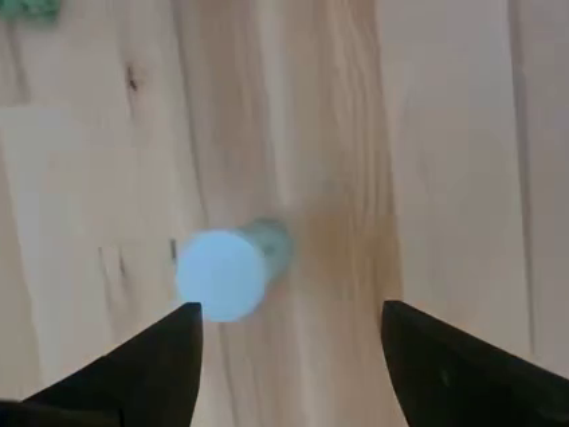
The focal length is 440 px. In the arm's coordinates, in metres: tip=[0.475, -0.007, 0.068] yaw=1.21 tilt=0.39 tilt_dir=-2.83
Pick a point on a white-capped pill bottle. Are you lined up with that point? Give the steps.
White-capped pill bottle: pixel (222, 275)
Where the gripper would land: (324, 285)
Offset right in the image ≈ -0.021 m
Offset up in the image ≈ 0.010 m
Image right, in the arm's axes = (cos(yaw), sin(yaw)) = (cos(1.21), sin(1.21)) = (0.353, 0.936)
Image up, in the arm's axes = (-sin(yaw), cos(yaw)) = (-0.936, 0.353)
Move = offset right × image right + offset up × image up = -0.021 × (0.353, 0.936) + 0.010 × (-0.936, 0.353) = (-0.017, -0.016) m
Goal = tip + move = (0.475, -0.007) + (-0.017, -0.016) = (0.458, -0.023) m
Length of the move = √((-0.017)² + (-0.016)²) = 0.023 m
Lined up (within 0.02 m)? 0.023 ≥ 0.02, so no
